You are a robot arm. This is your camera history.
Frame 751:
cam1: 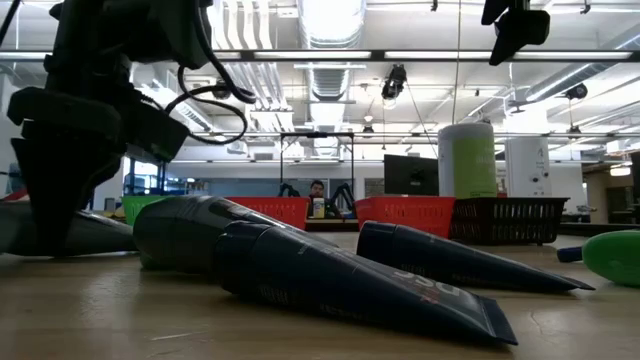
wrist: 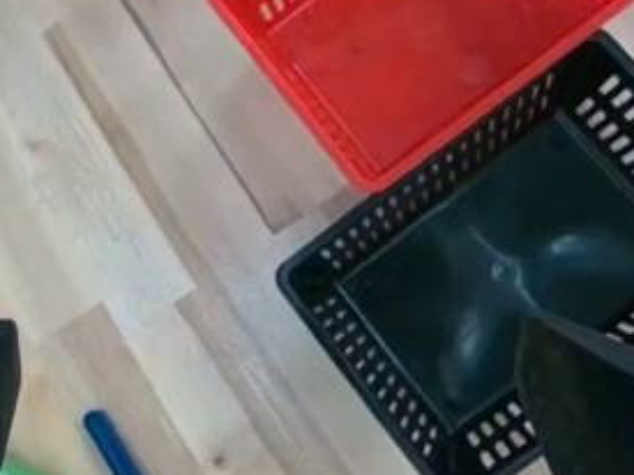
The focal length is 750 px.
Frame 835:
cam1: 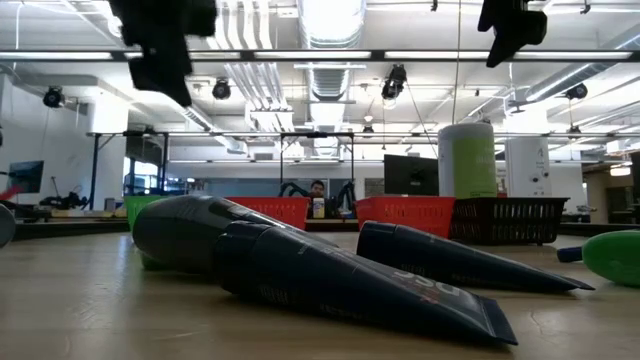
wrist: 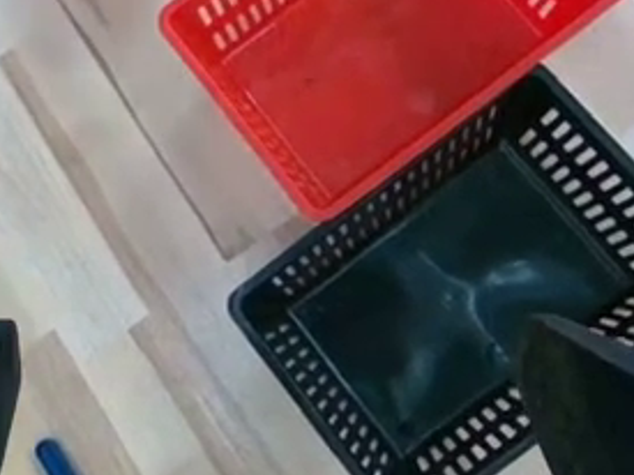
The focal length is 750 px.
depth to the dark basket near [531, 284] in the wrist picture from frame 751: 33.7 cm
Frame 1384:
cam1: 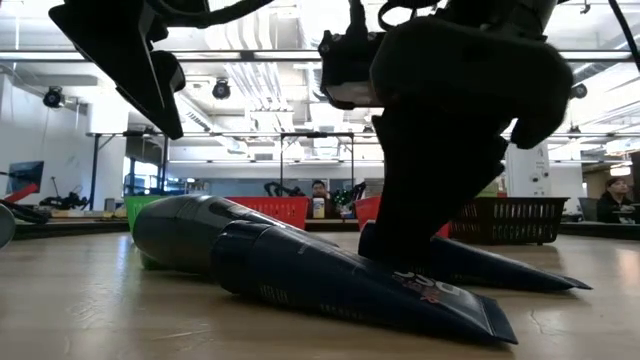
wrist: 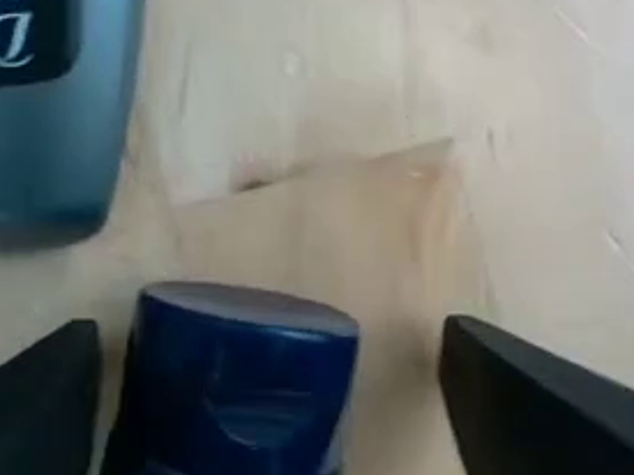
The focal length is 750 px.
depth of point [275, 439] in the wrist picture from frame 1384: 8.2 cm
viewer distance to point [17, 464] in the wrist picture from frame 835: 34.5 cm
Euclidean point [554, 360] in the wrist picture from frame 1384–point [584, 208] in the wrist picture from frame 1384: 3.6 cm
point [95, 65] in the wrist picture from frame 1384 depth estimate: 9.1 cm
